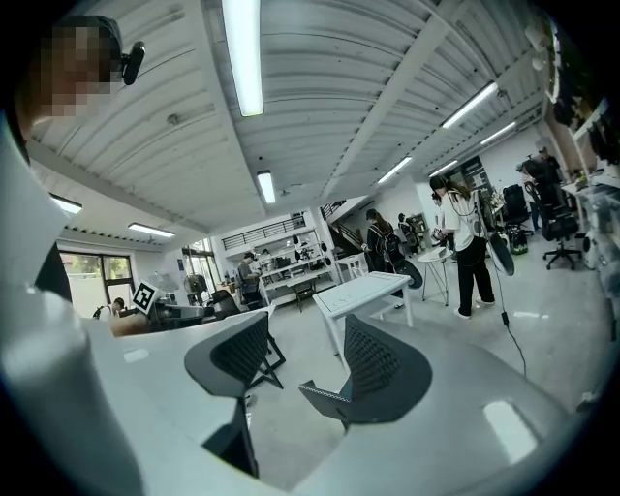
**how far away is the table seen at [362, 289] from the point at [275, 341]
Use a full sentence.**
A straight line from the point at [275, 341] to the table seen at [362, 289] would be 180 centimeters long.

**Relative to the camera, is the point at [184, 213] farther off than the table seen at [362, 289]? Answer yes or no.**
Yes.

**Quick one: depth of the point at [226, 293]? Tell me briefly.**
The depth at the point at [226, 293] is 221 centimeters.

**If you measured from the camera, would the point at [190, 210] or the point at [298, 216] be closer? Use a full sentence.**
In this photo, of the point at [190, 210] and the point at [298, 216], the one closer to the camera is the point at [190, 210].

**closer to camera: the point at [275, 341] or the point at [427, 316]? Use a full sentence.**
Of the point at [427, 316] and the point at [275, 341], the one nearer the lens is the point at [427, 316].

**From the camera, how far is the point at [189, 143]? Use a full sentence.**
From the look of it, the point at [189, 143] is 126 centimeters from the camera.

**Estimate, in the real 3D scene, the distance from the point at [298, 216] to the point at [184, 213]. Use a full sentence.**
The straight-line distance between the point at [298, 216] and the point at [184, 213] is 355 centimeters.

